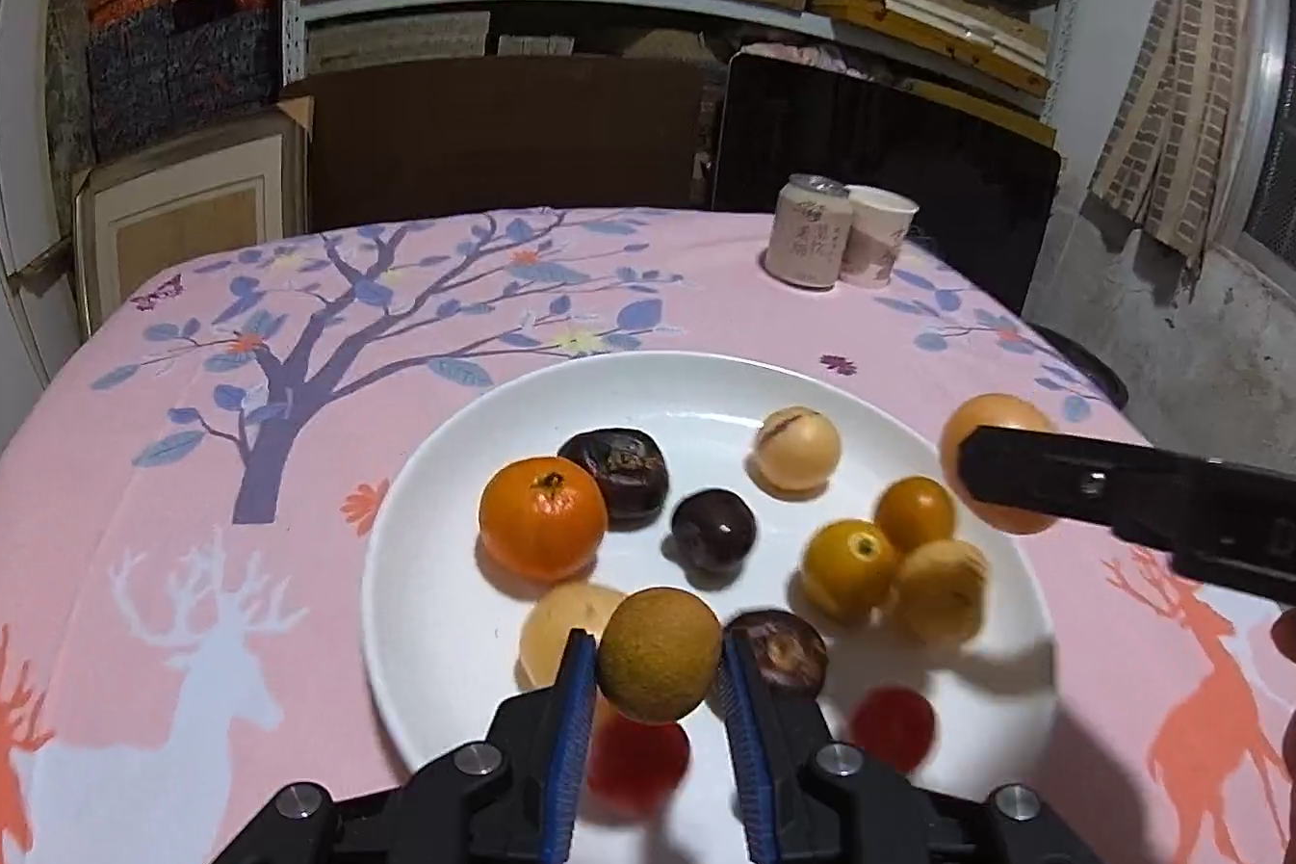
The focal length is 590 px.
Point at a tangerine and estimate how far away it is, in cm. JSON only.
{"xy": [540, 513], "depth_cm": 19.4}
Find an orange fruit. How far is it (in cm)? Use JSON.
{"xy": [1001, 411], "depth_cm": 13.6}
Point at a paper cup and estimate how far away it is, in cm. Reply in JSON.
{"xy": [880, 235], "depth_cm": 45.8}
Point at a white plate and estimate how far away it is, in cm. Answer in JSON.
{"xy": [711, 389], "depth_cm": 29.4}
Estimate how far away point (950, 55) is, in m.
0.98
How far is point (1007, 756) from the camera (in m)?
0.16
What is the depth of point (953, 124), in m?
1.07
